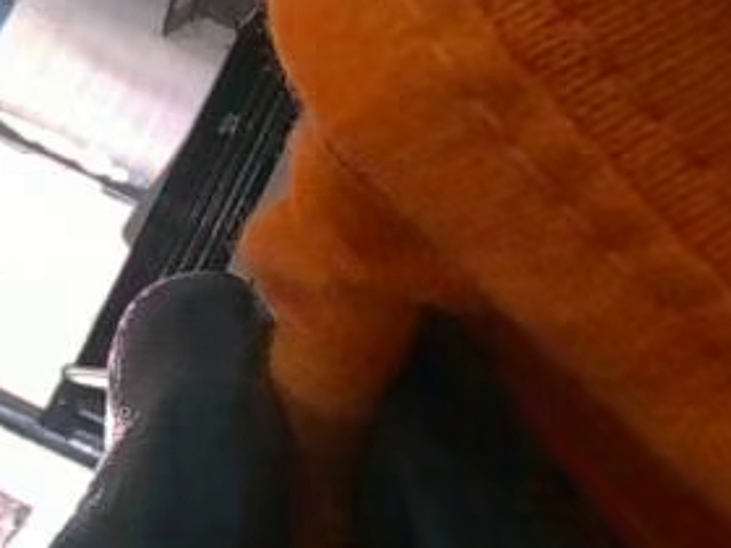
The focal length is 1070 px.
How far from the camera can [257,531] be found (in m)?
0.06

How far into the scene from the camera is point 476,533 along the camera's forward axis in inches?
2.54

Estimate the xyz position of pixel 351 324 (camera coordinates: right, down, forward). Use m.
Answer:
(-0.001, 0.003, 0.070)

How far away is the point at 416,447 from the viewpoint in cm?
6.9

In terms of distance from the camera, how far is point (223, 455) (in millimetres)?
66

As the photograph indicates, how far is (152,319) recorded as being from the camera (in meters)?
0.08

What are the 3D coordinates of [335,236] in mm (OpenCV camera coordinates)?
(-2, -2, 68)

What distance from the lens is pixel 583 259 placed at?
0.06m

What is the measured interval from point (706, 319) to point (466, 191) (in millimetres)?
15

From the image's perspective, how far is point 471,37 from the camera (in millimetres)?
58

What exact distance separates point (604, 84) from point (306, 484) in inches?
1.40

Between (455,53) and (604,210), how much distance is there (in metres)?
0.01

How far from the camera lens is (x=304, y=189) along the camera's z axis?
0.07 m

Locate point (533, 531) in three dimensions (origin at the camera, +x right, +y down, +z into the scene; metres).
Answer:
(0.010, 0.015, 0.064)

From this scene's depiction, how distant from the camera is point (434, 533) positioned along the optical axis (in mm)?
65

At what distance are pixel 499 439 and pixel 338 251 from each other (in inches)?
0.63
